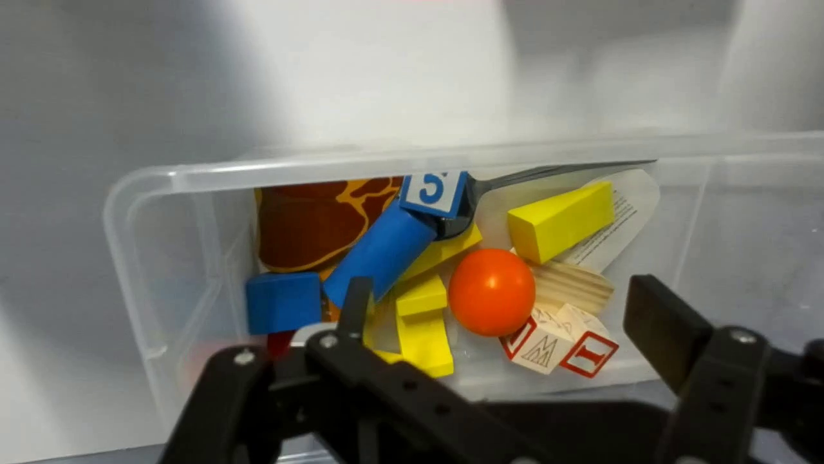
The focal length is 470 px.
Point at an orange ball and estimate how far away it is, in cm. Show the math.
Position in the image: (493, 281)
Opposite edges: (492, 249), (492, 336)
Span in pixels = 336 - 249 = 87 px
True span: about 4.9 cm
Depth = focal length * true span / span in pixels = 470 * 4.9 / 87 = 26.5 cm
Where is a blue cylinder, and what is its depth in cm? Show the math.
Position in the image: (399, 236)
Opposite edges: (359, 240), (399, 276)
Span in pixels = sqrt((399 - 359)^2 + (276 - 240)^2) = 54 px
True span: about 2.7 cm
Depth = focal length * true span / span in pixels = 470 * 2.7 / 54 = 23.5 cm
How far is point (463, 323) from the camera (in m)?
0.273
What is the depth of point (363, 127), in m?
0.256
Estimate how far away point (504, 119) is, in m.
0.268
